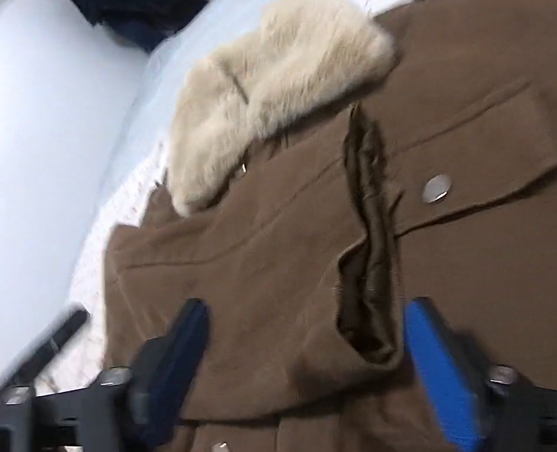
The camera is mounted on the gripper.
| far object the sleeve cuff located at [370, 260] vs the beige fur collar located at [271, 90] | The beige fur collar |
| deeper object, point [286, 125] vs the flapped chest pocket located at [478, 161] | Point [286, 125] |
| relative depth point [30, 8] wrt the metal snap located at [436, 189] | 1.435 m |
| point [494, 52] depth (from camera) | 0.166 m |
| point [218, 66] compared to point [361, 102], nearer | Point [361, 102] |
| distance from camera to point [364, 176] | 0.186 m |
| measured depth of point [129, 46] | 2.117 m |
| measured distance the beige fur collar located at [271, 90] to point [218, 66] | 0.134 m |
